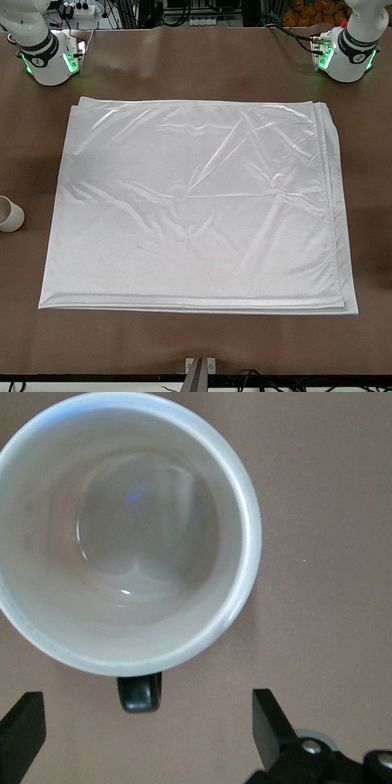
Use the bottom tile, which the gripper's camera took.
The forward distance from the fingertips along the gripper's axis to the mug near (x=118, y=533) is 4.7 centimeters.
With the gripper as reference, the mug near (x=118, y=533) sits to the left.
